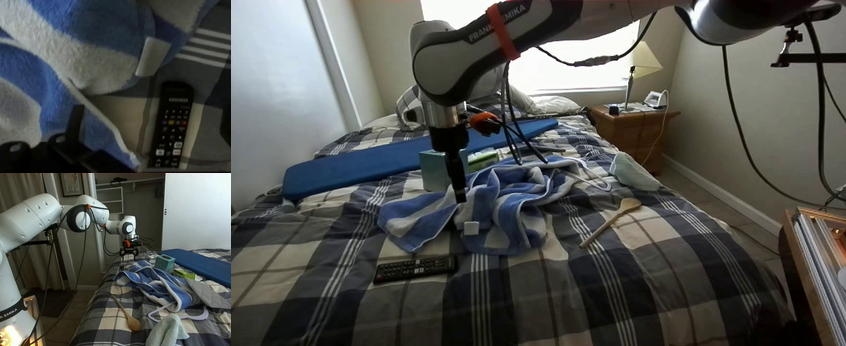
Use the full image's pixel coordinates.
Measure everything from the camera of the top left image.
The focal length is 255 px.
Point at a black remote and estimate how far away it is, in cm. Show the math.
Location: (174, 125)
Edges: (155, 123), (187, 128)
Span in the image = sqrt((187 - 155)**2 + (128 - 123)**2) = 32 px
Actual span ~ 4.1 cm
Depth = focal length * actual span / span in the image = 255 * 4.1 / 32 = 32.7 cm
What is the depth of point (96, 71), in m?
0.207
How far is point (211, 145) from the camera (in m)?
0.339
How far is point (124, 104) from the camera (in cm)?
30.2
